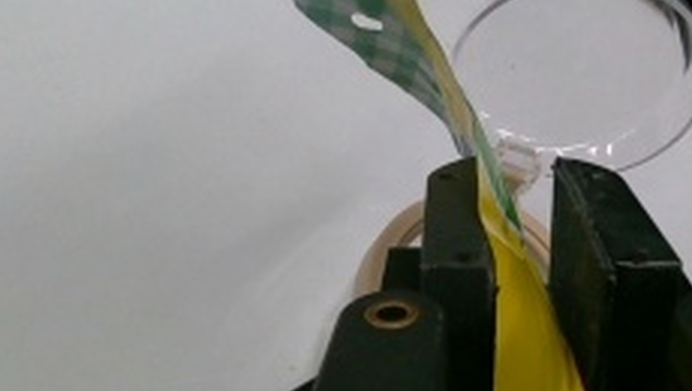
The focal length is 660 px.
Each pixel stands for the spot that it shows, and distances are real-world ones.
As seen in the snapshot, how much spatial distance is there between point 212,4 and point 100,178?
0.113 metres

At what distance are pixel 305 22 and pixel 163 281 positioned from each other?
0.160 meters

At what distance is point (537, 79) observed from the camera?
0.671ft

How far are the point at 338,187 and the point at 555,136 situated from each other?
13.1 centimetres

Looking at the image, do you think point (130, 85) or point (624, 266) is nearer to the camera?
point (624, 266)

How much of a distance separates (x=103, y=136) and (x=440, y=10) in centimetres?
20.1

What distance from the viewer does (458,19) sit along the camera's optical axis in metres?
0.392

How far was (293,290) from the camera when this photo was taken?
299 millimetres

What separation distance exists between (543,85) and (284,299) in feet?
0.498

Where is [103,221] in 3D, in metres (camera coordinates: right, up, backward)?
(-0.100, -0.011, -0.297)

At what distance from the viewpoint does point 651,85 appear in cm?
19.3

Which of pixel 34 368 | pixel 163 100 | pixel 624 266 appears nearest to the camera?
pixel 624 266

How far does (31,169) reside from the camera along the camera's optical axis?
0.301 metres

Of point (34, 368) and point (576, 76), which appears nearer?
point (576, 76)

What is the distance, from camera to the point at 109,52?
0.334 meters

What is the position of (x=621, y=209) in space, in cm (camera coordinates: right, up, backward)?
(3.9, -0.2, -8.7)

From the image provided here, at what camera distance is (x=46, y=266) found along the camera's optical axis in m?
0.285

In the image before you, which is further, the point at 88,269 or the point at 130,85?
the point at 130,85

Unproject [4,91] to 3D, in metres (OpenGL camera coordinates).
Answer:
(-0.147, 0.045, -0.315)

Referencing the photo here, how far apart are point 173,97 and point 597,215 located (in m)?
0.275

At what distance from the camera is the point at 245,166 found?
32.1 centimetres

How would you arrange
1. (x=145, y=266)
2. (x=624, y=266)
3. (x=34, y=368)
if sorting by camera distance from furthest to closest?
(x=145, y=266) → (x=34, y=368) → (x=624, y=266)

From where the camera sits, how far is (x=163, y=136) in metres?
0.320
